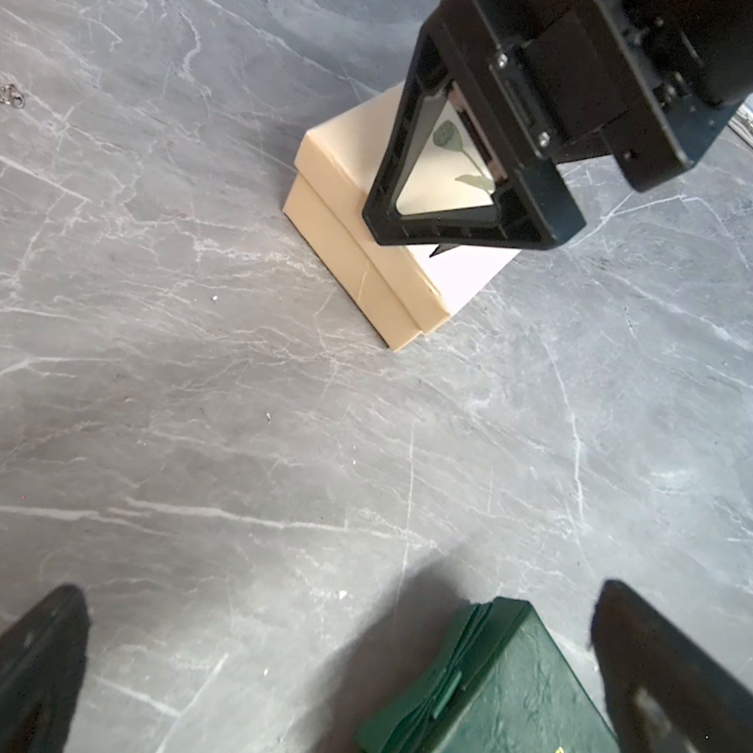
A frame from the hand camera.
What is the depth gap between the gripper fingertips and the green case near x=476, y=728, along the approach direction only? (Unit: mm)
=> 30 millimeters
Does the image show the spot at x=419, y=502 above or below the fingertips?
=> above
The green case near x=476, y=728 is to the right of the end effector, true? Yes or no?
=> yes
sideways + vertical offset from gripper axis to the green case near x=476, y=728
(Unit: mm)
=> right by 42 millimeters, down by 97 millimeters
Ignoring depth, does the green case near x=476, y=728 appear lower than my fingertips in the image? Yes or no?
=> yes
